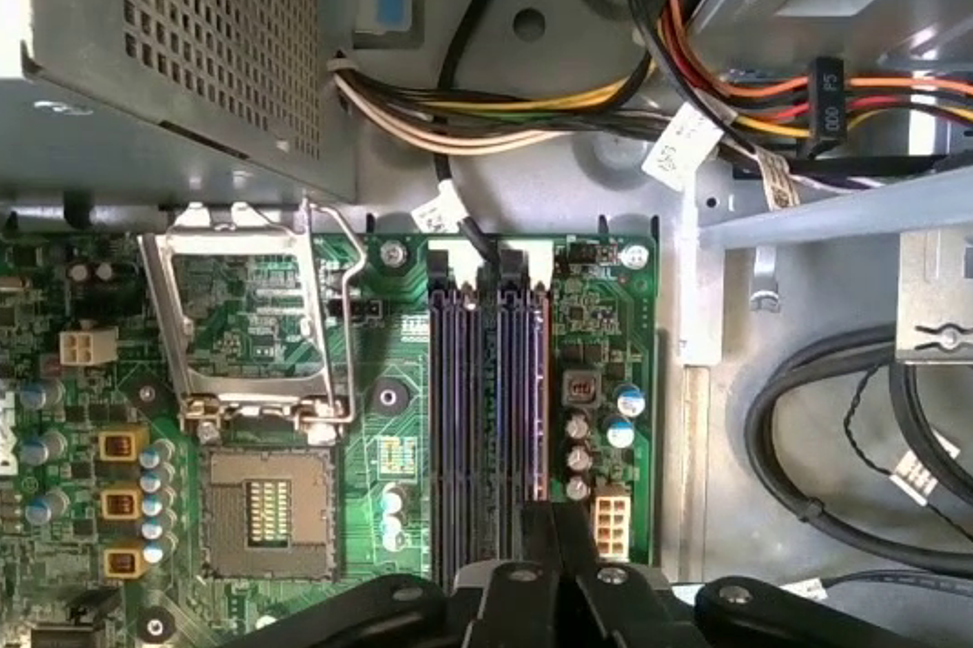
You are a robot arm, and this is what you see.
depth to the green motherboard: 22.1 centimetres
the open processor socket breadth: 3.8 centimetres
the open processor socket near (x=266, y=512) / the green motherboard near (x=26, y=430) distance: 7.9 centimetres
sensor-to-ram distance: 21.3 centimetres
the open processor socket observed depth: 22.3 centimetres
